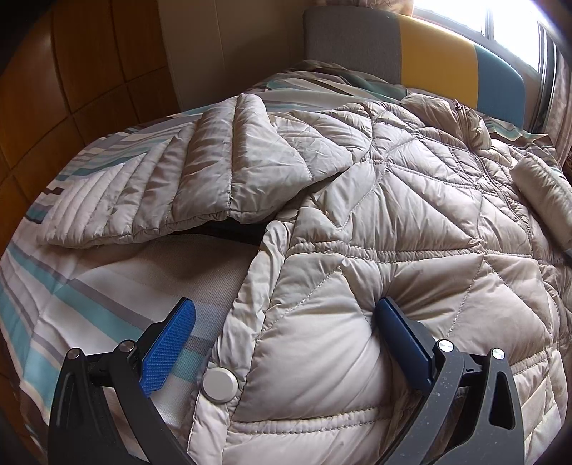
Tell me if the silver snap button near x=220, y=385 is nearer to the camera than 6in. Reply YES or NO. YES
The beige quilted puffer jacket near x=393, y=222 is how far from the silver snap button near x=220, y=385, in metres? Looks like 0.119m.
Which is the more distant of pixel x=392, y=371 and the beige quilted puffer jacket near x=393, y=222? The beige quilted puffer jacket near x=393, y=222 is further away.
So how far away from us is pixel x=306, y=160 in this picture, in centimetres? 14.2cm or so.
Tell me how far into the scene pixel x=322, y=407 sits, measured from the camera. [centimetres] 5.8cm.
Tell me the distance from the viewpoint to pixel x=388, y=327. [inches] 3.3in, roughly.
